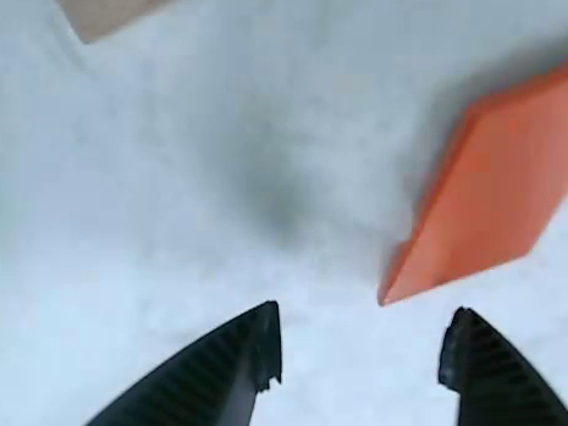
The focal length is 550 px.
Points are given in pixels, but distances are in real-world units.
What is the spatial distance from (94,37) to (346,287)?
0.258ft

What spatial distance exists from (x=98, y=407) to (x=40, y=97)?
0.090m

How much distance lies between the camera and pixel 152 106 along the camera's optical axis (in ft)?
0.402

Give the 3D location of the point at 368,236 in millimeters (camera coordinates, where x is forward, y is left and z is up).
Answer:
(130, -20, -6)

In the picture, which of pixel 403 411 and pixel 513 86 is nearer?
pixel 513 86

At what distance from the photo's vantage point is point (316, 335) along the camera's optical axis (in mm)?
143

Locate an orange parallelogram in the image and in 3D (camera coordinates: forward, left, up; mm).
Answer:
(520, 170), at (116, -51, 9)

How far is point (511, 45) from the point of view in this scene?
0.109m

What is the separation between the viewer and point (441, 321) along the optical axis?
0.451 feet

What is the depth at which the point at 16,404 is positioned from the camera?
0.163m

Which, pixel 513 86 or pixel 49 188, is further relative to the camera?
pixel 49 188

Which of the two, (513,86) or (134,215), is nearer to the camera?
(513,86)

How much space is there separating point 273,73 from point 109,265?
6.4 cm

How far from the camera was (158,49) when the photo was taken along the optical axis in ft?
0.385

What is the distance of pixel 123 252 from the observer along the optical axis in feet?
0.455

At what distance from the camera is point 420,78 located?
114 mm

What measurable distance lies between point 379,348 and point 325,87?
0.069 meters

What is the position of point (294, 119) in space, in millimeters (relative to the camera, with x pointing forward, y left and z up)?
(120, -2, 20)
